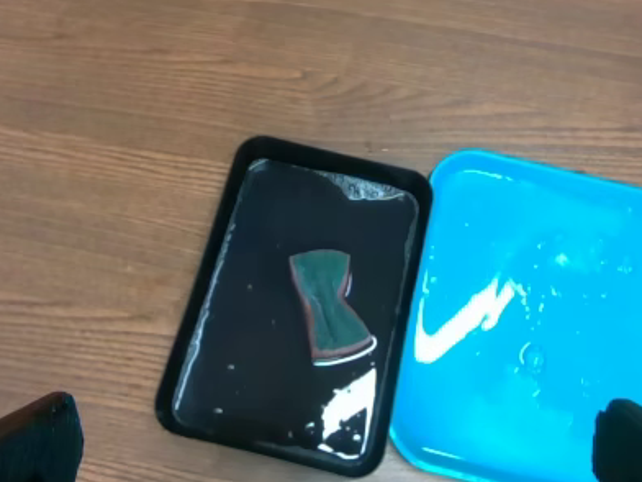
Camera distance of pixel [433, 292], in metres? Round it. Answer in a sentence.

From where the picture was taken, pixel [433, 292] is about 0.49 metres away.

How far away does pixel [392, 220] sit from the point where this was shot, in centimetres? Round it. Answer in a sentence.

The camera is separated from pixel [392, 220] by 51 centimetres.

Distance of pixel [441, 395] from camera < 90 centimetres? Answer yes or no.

yes

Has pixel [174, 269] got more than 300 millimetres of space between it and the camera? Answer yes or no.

yes

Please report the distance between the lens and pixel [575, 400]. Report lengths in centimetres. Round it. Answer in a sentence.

The range from the camera to pixel [575, 400] is 46 centimetres.

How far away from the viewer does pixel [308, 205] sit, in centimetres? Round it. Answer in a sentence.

The distance from the camera to pixel [308, 205] is 51 centimetres.

